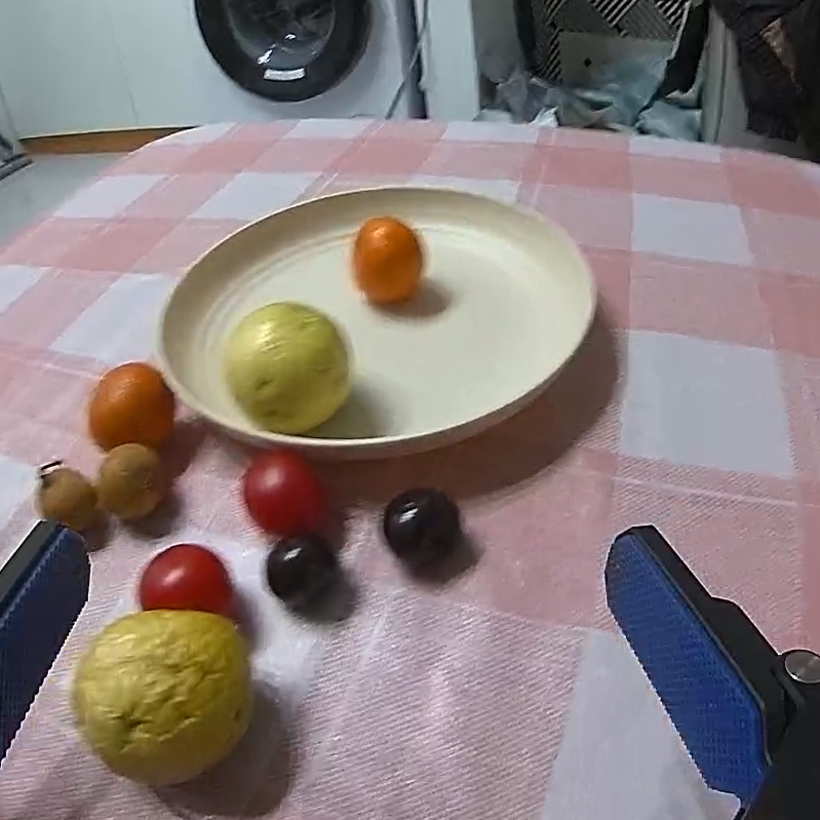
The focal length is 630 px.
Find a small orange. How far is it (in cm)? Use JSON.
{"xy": [389, 258], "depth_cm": 28.4}
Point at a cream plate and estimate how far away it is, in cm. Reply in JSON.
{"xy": [503, 309], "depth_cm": 28.5}
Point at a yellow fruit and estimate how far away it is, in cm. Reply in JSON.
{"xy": [161, 689], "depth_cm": 13.0}
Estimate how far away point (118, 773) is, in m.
0.126
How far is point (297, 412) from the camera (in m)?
0.228
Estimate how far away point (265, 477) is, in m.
0.204
